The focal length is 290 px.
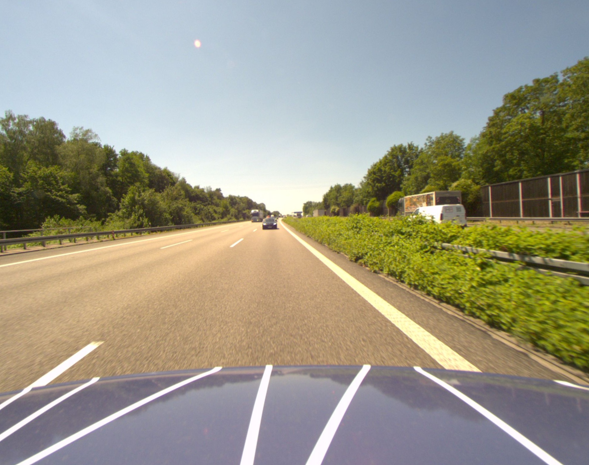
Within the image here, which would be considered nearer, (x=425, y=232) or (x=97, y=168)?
(x=425, y=232)

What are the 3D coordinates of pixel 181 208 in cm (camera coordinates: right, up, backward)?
(-2010, 421, -4880)

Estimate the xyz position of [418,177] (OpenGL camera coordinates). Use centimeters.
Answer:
(2242, 1022, -5536)

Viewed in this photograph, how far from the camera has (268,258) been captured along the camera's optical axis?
11.4m

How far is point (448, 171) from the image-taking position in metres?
43.4

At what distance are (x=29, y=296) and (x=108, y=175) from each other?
64.8 meters

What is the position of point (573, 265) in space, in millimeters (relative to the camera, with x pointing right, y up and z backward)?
(4036, -467, -4643)

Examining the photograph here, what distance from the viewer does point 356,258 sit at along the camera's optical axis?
9549mm

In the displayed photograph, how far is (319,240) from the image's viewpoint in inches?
612

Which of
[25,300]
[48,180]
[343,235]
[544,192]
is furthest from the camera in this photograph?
[48,180]

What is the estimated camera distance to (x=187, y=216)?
5488cm

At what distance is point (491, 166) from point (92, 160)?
61.9m

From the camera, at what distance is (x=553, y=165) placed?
29.9 metres

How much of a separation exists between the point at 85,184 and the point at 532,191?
63257 mm

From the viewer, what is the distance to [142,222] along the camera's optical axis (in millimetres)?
34633

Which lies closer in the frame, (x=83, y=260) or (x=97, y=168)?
(x=83, y=260)

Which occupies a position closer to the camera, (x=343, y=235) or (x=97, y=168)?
(x=343, y=235)

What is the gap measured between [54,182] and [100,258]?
41808 millimetres

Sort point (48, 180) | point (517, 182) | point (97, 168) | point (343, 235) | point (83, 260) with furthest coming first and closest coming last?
point (97, 168) > point (48, 180) > point (517, 182) > point (343, 235) > point (83, 260)

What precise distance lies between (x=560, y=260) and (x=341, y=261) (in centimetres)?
617

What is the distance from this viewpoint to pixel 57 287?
6872 mm

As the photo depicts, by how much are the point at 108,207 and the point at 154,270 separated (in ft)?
180

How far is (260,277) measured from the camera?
7.93 metres
